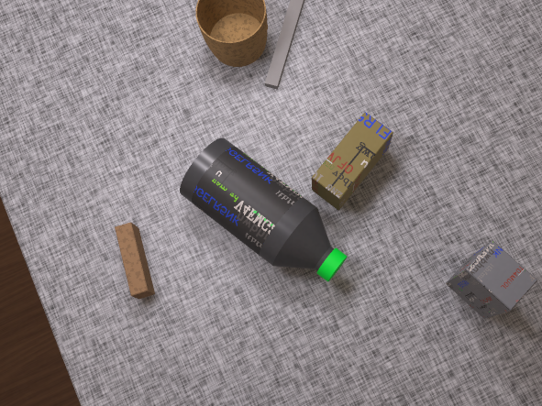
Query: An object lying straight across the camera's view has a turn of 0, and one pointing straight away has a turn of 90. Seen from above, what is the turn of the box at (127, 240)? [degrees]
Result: 74 degrees
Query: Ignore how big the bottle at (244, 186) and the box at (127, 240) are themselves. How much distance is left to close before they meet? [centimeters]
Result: 5.4 cm
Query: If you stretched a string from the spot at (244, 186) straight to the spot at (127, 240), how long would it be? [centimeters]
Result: 12.8 cm
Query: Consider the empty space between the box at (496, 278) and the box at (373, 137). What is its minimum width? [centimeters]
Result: 12.5 cm
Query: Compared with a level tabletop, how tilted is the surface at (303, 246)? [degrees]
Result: 36 degrees
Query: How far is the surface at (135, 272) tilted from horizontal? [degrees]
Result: 0 degrees
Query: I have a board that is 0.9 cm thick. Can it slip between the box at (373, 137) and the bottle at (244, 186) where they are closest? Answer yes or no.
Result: yes
